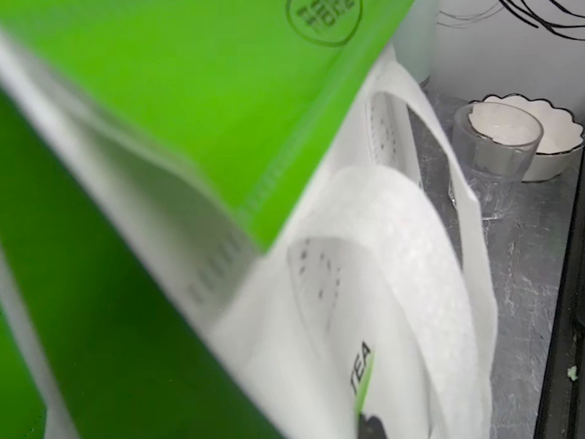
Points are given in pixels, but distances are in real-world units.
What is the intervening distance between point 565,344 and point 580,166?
256mm

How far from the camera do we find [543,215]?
408 mm

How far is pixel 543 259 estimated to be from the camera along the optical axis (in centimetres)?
36.9

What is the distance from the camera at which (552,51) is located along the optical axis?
55.6 cm

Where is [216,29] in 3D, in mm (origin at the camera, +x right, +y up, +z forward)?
(-11, 28, 67)

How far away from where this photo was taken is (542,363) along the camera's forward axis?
29.8cm

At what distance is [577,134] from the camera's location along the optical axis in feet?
1.439

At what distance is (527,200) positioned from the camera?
0.426 metres

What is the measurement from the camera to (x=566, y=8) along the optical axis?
20.46 inches

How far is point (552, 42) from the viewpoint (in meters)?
0.550

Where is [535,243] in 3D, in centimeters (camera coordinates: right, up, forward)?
(23.9, -2.3, 38.3)

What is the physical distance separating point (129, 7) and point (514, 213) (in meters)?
0.437

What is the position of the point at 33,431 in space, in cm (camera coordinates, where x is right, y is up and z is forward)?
(-13.8, -10.7, 25.9)

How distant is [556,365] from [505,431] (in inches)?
2.72

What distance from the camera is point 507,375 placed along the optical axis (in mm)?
295
